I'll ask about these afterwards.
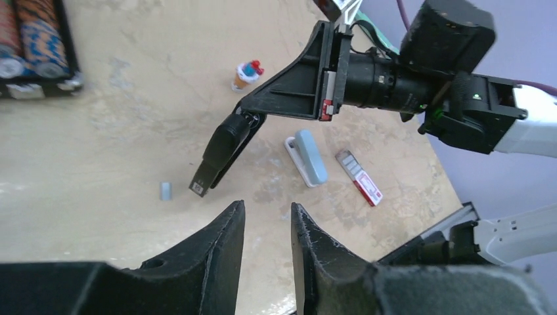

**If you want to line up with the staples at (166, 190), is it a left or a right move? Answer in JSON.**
{"estimate": "left"}

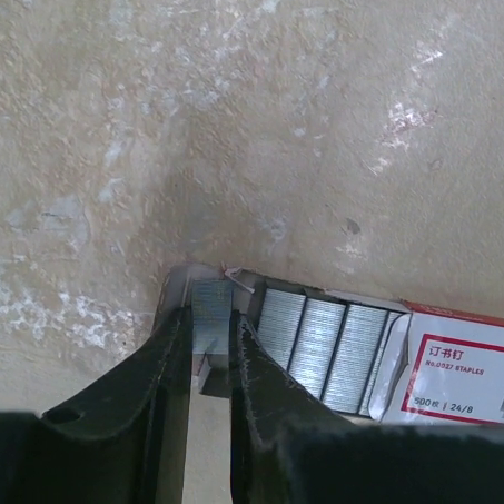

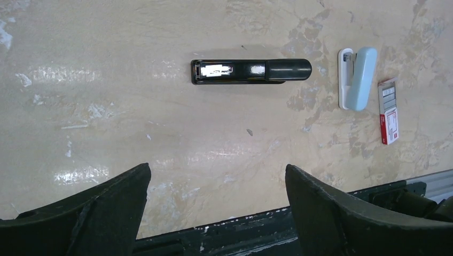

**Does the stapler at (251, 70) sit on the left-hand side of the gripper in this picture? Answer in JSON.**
{"estimate": false}

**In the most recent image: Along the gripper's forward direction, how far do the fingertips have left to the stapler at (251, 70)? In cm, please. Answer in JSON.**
{"estimate_cm": 16.0}

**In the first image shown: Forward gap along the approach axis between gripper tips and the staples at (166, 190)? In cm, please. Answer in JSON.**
{"estimate_cm": 15.7}

